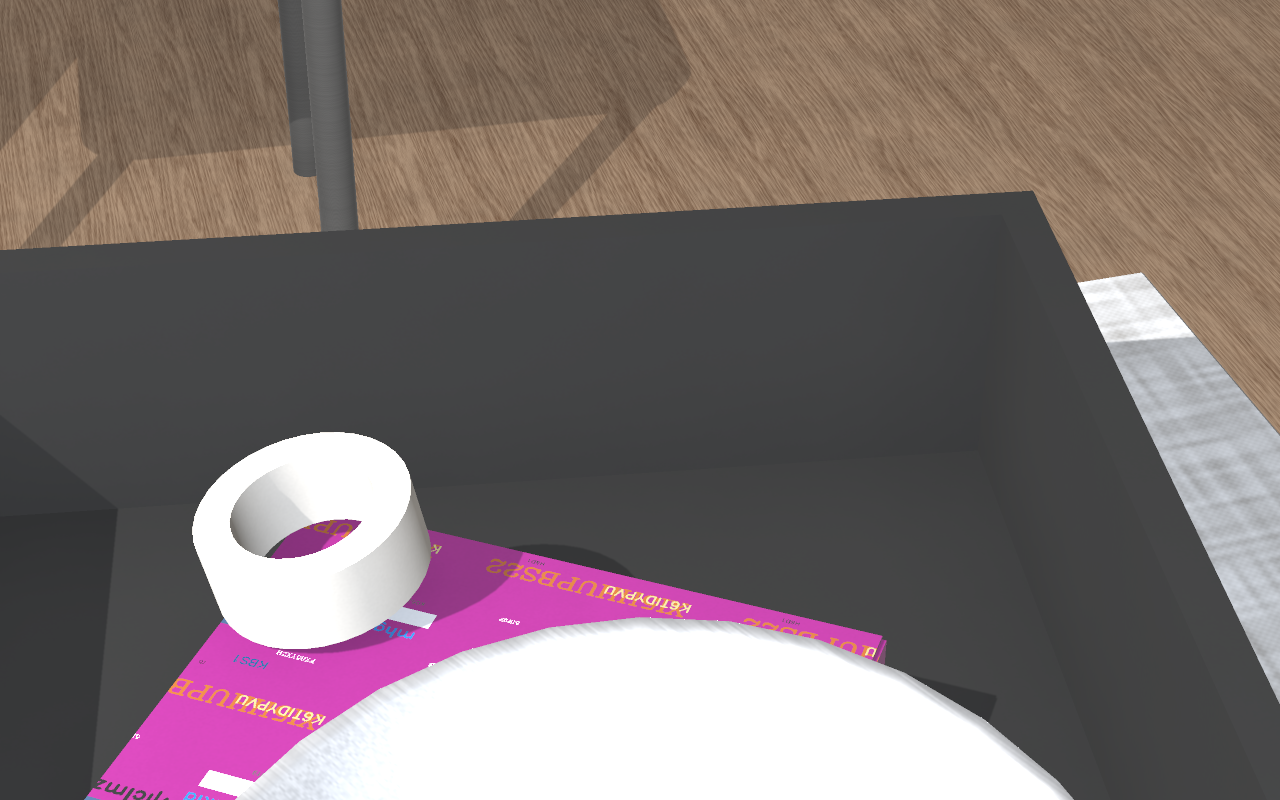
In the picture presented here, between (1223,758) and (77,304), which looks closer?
(1223,758)

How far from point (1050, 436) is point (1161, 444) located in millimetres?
92

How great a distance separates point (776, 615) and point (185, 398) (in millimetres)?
164

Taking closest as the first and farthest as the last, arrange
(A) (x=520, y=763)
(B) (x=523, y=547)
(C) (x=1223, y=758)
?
1. (A) (x=520, y=763)
2. (C) (x=1223, y=758)
3. (B) (x=523, y=547)

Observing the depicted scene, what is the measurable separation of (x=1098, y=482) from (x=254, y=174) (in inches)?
69.18

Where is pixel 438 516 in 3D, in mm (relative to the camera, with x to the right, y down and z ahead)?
(-51, 29, 617)

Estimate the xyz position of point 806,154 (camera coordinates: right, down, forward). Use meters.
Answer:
(0.153, -0.226, 2.244)

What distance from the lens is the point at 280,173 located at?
87.19 inches

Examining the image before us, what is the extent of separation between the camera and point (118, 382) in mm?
597

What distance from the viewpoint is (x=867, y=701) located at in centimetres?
41.0

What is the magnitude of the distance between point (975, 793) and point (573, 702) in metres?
0.070

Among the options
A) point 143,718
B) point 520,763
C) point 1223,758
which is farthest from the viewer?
point 143,718

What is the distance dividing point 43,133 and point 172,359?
5.749 ft

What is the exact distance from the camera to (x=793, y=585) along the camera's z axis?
0.595m

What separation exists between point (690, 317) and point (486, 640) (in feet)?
0.377

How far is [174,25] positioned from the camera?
2.454m

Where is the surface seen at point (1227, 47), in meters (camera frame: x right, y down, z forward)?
(0.582, -0.349, 2.419)

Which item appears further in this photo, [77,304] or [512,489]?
[512,489]

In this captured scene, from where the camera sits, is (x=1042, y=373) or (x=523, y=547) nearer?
(x=1042, y=373)

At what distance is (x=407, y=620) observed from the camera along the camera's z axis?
1.752 feet

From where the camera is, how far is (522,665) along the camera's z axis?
419 mm

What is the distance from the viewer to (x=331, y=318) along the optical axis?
594 millimetres

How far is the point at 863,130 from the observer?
2.281 m
